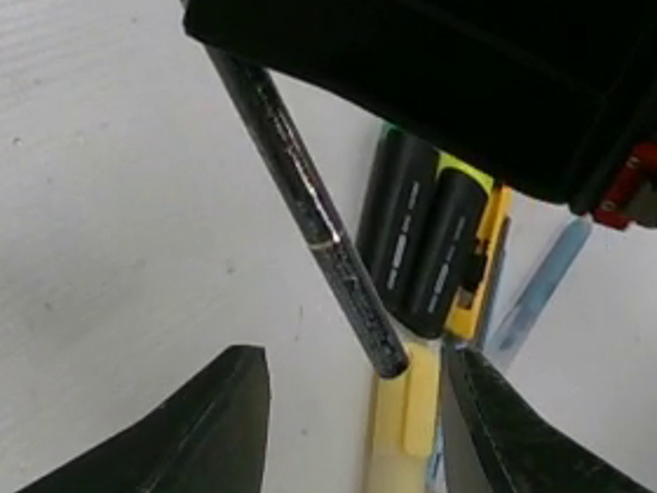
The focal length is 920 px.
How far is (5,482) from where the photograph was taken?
0.256 m

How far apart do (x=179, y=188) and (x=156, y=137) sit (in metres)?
0.019

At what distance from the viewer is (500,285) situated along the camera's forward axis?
42.0 cm

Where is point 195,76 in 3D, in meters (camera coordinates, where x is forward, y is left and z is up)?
(0.331, 0.047, 0.060)

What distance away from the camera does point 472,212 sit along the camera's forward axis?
0.394 metres

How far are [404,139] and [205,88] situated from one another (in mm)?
89

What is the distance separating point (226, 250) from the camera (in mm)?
323

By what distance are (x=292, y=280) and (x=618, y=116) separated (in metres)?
0.194

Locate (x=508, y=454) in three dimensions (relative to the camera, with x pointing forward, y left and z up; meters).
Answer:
(0.094, -0.019, -0.021)

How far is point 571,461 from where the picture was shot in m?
0.092

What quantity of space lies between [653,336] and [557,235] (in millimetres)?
95

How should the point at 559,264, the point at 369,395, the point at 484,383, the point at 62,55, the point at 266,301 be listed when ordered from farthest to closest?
the point at 559,264 > the point at 369,395 > the point at 266,301 > the point at 62,55 > the point at 484,383

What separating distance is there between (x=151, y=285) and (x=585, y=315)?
0.814 feet

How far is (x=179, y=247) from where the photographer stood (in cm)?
31.1

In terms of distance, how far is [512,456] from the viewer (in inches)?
3.65

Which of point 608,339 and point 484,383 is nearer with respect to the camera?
point 484,383

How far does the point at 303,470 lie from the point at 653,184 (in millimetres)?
197

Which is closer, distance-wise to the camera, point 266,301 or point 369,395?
point 266,301

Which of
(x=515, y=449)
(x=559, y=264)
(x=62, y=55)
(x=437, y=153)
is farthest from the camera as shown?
(x=559, y=264)

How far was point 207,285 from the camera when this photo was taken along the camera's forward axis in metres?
0.314

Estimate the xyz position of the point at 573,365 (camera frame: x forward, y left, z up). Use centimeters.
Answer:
(44.5, -12.1, -5.8)

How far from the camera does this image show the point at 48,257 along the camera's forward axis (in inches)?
10.98

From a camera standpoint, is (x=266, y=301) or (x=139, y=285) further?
(x=266, y=301)
